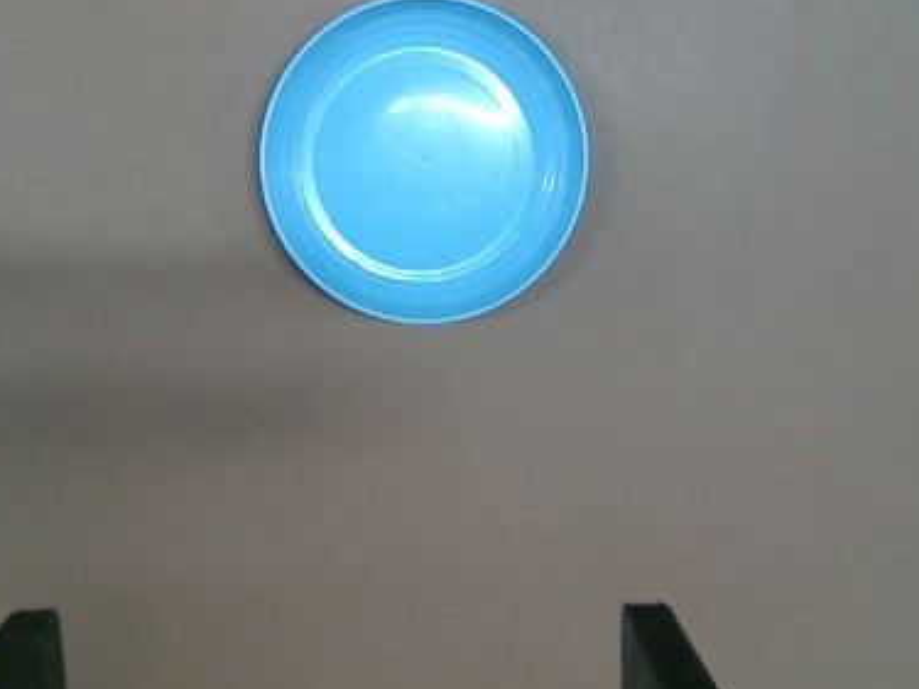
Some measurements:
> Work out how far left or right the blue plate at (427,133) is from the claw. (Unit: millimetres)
From here, 28 millimetres to the right.
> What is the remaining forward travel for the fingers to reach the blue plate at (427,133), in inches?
Approx. 17.2 inches.
